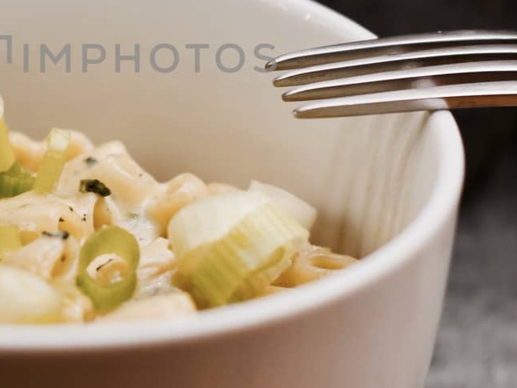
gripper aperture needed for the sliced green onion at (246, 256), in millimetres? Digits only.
18
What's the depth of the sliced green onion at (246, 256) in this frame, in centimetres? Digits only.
29.8
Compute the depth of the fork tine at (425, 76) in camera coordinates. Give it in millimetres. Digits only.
310
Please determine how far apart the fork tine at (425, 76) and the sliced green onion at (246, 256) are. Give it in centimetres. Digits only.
4.3
